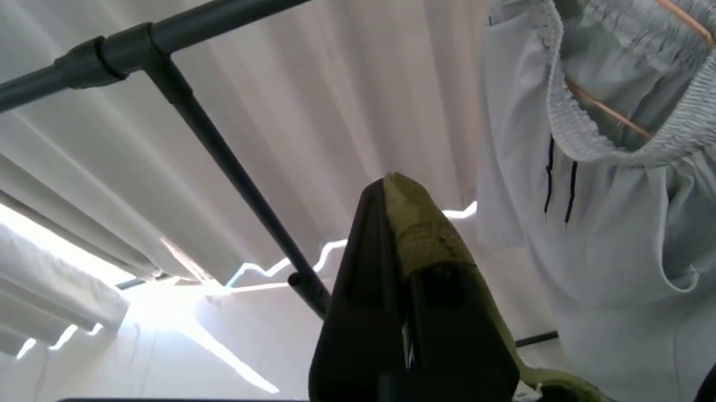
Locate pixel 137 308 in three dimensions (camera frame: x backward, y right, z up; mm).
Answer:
(-1627, -978, -477)

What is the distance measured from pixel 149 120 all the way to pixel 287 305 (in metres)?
0.81

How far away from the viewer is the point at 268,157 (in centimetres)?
117.9

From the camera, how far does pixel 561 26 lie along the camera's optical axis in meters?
0.35

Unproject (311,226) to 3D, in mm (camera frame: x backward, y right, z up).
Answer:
(-1436, -177, -98)

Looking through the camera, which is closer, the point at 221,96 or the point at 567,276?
the point at 567,276

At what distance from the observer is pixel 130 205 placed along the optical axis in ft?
3.94

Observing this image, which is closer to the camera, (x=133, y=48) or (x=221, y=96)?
(x=133, y=48)

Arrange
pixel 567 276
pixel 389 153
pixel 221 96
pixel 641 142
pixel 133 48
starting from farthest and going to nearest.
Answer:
pixel 389 153 > pixel 221 96 > pixel 567 276 > pixel 641 142 > pixel 133 48

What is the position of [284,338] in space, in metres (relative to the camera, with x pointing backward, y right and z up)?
(-1.339, -0.266, -0.502)

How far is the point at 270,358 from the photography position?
4.280ft

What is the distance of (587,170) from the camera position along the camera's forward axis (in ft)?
1.41

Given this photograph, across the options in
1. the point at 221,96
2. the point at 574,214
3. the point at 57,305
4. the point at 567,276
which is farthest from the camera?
the point at 57,305

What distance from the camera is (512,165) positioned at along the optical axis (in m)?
0.58

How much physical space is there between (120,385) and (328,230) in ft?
3.28

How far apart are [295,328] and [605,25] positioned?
128.0 cm

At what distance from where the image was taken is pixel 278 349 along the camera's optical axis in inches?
51.92

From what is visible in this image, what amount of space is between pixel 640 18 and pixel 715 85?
0.301 ft

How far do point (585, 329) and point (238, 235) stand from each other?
1.15 meters

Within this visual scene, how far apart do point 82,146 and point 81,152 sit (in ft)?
0.07

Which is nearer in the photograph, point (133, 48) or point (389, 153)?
point (133, 48)

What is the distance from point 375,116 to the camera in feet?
3.63

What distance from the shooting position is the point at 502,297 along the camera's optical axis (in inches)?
47.43
